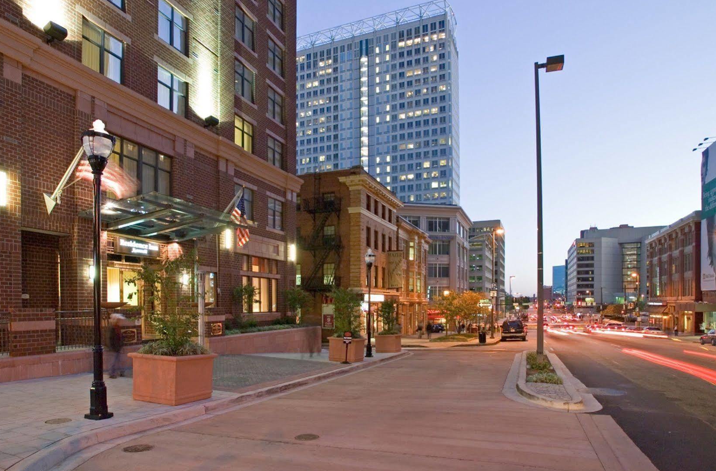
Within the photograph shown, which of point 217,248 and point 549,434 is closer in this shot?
point 549,434

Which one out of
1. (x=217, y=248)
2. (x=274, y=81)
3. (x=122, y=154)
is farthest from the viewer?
(x=274, y=81)

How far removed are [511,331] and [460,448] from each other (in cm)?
4306

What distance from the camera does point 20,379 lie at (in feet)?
43.0

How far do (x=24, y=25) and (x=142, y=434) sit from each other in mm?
14141

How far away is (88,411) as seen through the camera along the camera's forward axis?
981 cm

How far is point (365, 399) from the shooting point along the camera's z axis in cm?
1279

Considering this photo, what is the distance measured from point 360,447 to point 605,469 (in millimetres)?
3279

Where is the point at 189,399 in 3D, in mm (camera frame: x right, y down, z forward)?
(-3444, 3348, 11084)

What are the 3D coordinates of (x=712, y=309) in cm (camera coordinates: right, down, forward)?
(4714, 984, 7364)

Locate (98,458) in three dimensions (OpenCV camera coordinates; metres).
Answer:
(-3.59, 3.09, 7.48)

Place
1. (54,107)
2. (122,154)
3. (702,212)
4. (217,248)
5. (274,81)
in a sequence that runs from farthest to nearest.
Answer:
(702,212)
(274,81)
(217,248)
(122,154)
(54,107)

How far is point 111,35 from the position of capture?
20569 millimetres

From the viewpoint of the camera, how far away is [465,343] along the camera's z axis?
138 feet

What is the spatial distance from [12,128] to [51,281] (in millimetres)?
5349

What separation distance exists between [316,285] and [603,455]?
38150mm

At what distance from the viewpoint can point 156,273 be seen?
12147 mm

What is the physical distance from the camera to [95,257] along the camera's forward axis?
10093 millimetres

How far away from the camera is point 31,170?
1660 centimetres

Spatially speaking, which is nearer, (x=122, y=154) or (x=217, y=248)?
(x=122, y=154)

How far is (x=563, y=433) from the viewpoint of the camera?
910 cm

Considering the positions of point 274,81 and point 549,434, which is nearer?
point 549,434

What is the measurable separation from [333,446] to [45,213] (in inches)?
533
